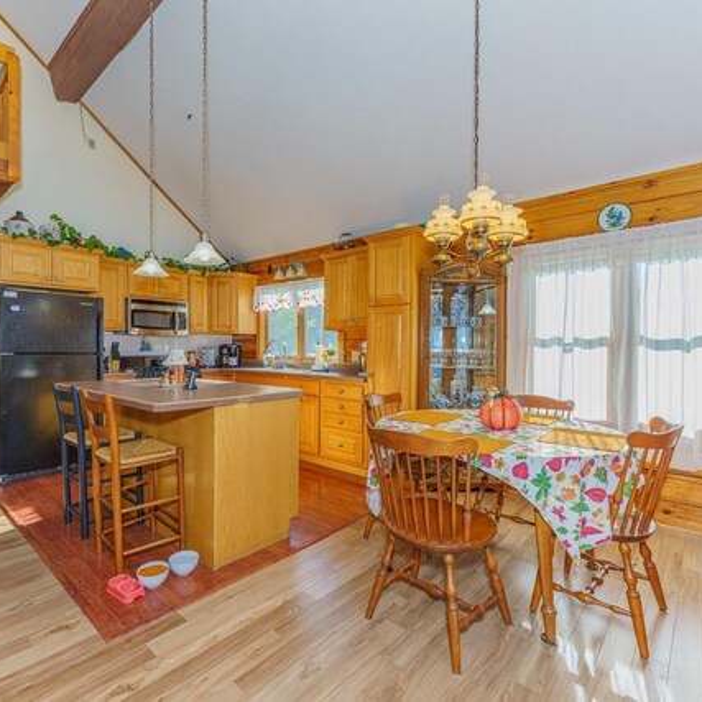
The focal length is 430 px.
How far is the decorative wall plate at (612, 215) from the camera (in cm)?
320.1
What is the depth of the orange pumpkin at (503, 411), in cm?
227.3
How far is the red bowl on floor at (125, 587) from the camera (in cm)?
212.3
